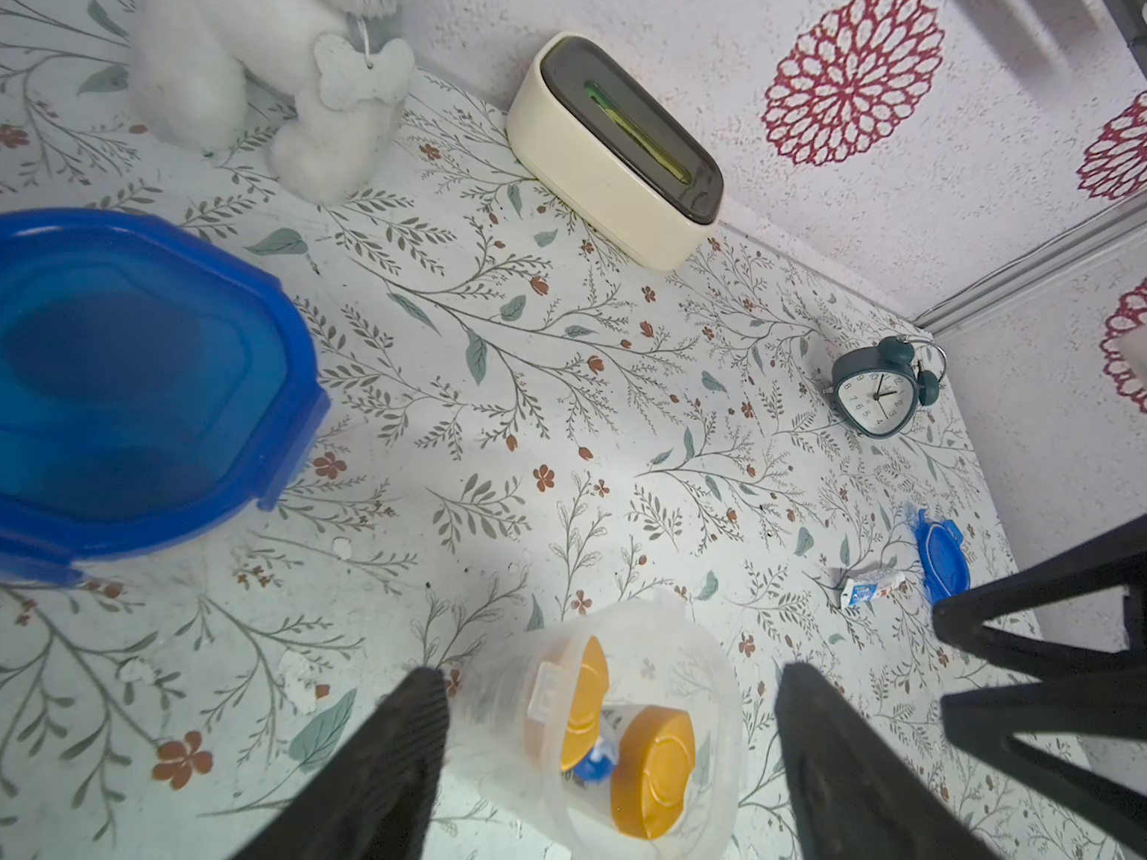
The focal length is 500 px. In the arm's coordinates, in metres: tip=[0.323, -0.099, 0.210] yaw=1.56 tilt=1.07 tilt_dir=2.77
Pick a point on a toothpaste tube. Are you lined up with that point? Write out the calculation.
Toothpaste tube: pixel (867, 592)
Spot straight below the gripper: (402, 698)
Error right in the image ~ 0.379 m
Error up in the image ~ 0.076 m
Image right, in the arm's axes = (cos(yaw), sin(yaw)) = (cos(1.56), sin(1.56)) = (0.011, 1.000)
Image up, in the arm's axes = (-sin(yaw), cos(yaw)) = (-1.000, 0.011)
Move = error right * image right + error up * image up = 0.379 * (0.011, 1.000) + 0.076 * (-1.000, 0.011) = (-0.072, 0.380) m
Target = tip + move = (0.323, -0.099) + (-0.072, 0.380) = (0.251, 0.281) m
Length of the move = sqrt((-0.072)**2 + 0.380**2) = 0.387 m
Lined up (within 0.02 m)? 0.387 >= 0.02, so no
